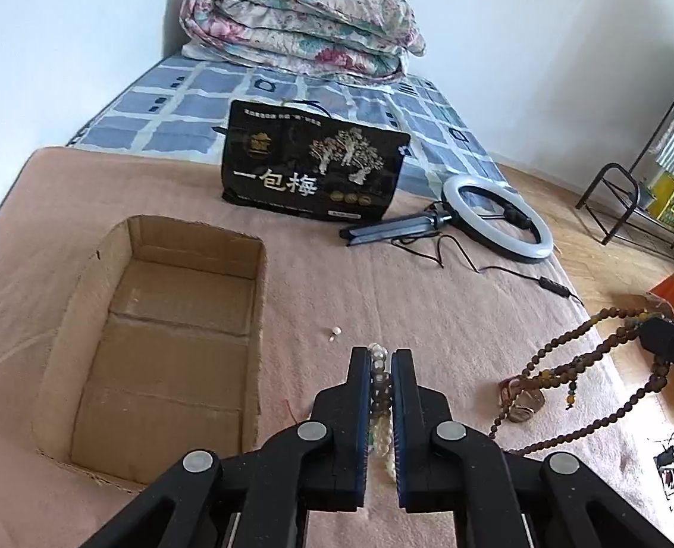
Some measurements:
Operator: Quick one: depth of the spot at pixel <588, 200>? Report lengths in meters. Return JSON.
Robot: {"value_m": 1.887}
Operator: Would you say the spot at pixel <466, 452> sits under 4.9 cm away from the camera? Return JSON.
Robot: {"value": false}
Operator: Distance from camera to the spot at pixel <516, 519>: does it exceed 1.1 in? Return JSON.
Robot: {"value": true}
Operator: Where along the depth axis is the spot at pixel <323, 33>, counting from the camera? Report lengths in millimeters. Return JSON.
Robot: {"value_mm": 905}
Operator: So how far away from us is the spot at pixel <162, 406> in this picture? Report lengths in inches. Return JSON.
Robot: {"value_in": 11.2}
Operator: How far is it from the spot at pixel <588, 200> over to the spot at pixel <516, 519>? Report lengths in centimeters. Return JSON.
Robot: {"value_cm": 244.9}
